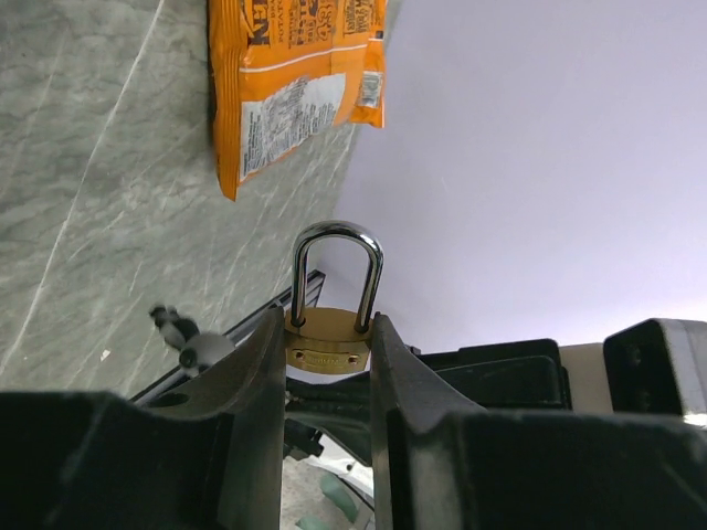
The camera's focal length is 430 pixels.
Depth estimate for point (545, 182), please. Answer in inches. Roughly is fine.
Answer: 24 in
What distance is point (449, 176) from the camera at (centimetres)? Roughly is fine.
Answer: 66 cm
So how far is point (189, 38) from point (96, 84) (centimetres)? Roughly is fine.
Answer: 7 cm
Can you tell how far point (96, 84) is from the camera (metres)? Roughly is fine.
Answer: 0.23 m
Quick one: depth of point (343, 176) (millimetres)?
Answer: 659 mm
